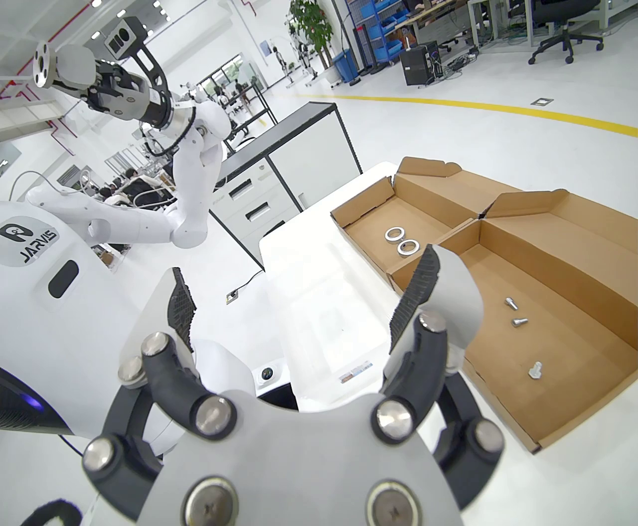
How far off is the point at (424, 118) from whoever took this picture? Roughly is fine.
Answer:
256 centimeters
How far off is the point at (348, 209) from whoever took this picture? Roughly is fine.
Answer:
73 centimeters
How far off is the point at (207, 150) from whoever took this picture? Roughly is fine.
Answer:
49 centimeters
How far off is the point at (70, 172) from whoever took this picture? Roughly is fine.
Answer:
463 centimeters
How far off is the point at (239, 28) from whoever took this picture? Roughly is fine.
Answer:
418 centimeters
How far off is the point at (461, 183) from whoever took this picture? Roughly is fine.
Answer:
69 centimeters
